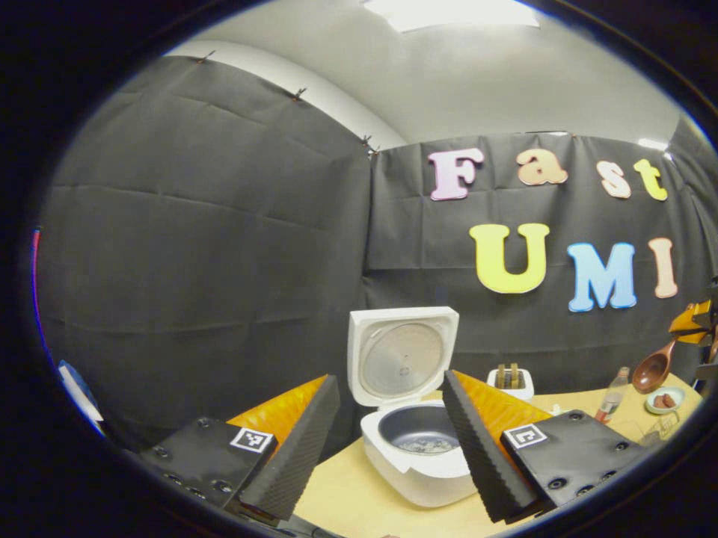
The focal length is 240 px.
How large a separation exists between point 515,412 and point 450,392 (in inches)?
1.89

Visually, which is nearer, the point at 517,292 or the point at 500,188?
the point at 517,292

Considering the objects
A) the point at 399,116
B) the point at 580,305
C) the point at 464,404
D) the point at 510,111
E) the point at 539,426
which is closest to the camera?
the point at 539,426

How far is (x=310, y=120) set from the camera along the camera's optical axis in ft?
3.30

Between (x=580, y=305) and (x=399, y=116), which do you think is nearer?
(x=580, y=305)

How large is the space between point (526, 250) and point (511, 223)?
0.16 meters

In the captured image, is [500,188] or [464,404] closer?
[464,404]

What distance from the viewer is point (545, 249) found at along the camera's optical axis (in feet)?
2.53

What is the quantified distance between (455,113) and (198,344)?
3.39m

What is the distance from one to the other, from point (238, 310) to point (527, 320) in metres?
1.09

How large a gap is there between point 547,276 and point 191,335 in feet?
4.30

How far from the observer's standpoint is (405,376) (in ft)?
1.68

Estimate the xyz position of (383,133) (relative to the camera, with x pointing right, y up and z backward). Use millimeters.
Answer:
(268, 2084, -2737)

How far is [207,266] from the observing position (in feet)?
2.12

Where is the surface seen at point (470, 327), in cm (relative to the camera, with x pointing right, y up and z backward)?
(46.6, -28.6, -90.7)

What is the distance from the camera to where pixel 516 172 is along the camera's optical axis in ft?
2.92

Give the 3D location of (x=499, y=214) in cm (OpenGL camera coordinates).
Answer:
(62.7, 28.9, -92.0)

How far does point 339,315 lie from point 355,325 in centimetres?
69.9

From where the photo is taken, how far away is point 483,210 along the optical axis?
3.186 feet

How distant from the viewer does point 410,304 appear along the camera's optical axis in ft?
3.56

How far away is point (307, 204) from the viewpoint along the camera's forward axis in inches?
39.75

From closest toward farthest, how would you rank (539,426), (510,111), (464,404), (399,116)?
(539,426)
(464,404)
(510,111)
(399,116)

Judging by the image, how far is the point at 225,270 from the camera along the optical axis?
701mm
